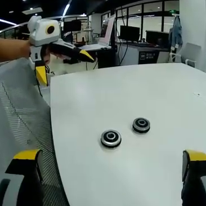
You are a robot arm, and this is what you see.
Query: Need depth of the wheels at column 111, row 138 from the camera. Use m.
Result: 0.234m
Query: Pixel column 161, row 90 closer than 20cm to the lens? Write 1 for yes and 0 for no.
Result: 0
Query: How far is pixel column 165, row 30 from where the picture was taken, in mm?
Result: 2755mm
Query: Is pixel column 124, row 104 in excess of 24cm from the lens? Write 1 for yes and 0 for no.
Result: 1
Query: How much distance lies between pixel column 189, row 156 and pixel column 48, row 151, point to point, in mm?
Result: 254mm
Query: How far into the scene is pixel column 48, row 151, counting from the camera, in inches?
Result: 9.0in
